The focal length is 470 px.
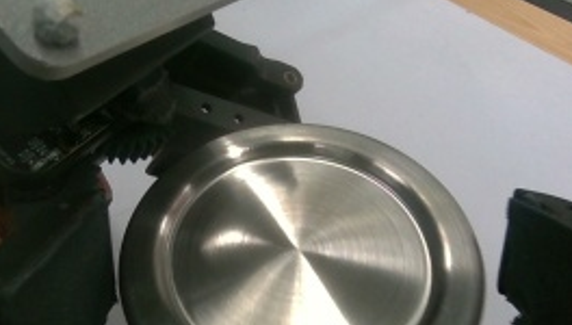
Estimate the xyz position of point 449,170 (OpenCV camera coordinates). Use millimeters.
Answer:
(109, 5, 322)

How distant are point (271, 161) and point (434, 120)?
0.28 m

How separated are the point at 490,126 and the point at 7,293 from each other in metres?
0.35

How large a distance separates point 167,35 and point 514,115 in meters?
0.34

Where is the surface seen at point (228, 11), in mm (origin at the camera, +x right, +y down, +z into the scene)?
(-56, -145, 459)

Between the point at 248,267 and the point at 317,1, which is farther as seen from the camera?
the point at 317,1

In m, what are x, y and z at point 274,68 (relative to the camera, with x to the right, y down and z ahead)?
(-0.004, -0.028, 0.143)

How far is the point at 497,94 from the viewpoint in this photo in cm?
37.8

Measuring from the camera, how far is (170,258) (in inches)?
3.39

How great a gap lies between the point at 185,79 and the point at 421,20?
0.38 m

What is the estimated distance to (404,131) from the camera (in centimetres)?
34.9

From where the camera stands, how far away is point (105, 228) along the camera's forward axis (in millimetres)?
91

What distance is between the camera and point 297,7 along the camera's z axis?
1.537ft

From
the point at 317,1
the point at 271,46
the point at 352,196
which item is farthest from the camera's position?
the point at 317,1

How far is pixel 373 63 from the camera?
1.333 feet

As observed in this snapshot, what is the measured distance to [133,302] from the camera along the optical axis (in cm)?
8.2

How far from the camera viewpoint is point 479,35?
437mm

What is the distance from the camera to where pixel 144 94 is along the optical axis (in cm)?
10.0

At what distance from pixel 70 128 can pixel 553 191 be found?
12.07 inches

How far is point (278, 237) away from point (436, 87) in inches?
13.24

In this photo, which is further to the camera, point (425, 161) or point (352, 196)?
point (425, 161)

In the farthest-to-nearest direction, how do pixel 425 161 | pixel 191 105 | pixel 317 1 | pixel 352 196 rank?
pixel 317 1 > pixel 425 161 > pixel 191 105 > pixel 352 196
